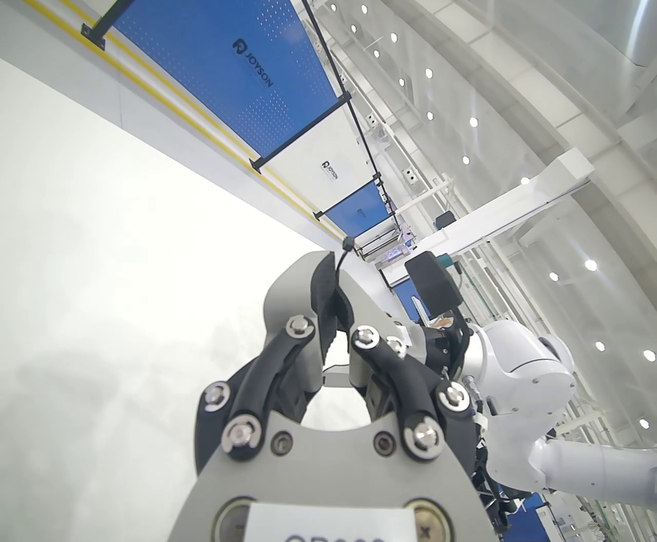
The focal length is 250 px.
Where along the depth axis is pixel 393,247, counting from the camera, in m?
5.450 m
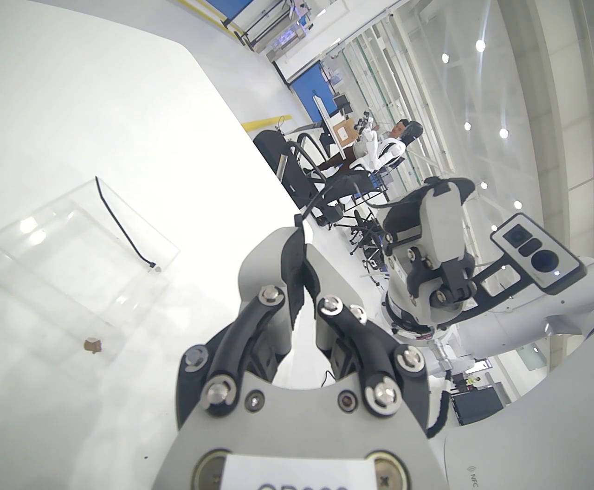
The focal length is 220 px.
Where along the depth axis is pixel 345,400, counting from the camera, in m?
0.061 m
